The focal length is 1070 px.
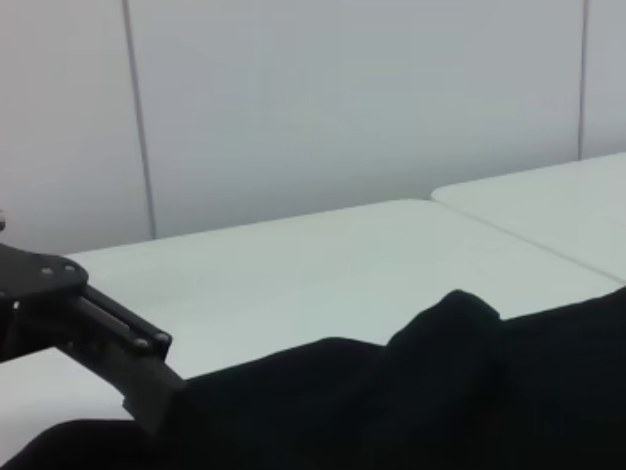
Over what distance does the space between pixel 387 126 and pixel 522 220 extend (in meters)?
0.164

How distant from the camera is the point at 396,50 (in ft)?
2.910

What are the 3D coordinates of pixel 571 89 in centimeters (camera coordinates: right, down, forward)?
(23.2, -13.0, 96.2)

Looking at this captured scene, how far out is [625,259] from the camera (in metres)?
0.694

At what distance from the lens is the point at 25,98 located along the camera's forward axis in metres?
0.790

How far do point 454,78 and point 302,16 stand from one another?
5.83 inches

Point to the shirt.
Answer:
(406,469)

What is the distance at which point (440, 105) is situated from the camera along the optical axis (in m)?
0.916

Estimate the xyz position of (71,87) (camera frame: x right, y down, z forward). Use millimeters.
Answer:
(-175, -106, 800)

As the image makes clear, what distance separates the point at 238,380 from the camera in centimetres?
52.6

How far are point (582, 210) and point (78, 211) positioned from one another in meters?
0.381

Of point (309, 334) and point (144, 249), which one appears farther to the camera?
point (144, 249)

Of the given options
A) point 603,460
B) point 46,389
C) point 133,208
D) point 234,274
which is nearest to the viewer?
point 603,460

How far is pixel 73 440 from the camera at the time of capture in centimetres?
45.7

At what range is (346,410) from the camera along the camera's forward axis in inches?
19.30

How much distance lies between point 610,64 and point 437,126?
7.09 inches

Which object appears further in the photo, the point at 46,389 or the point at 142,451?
the point at 46,389

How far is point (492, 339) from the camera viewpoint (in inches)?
22.17
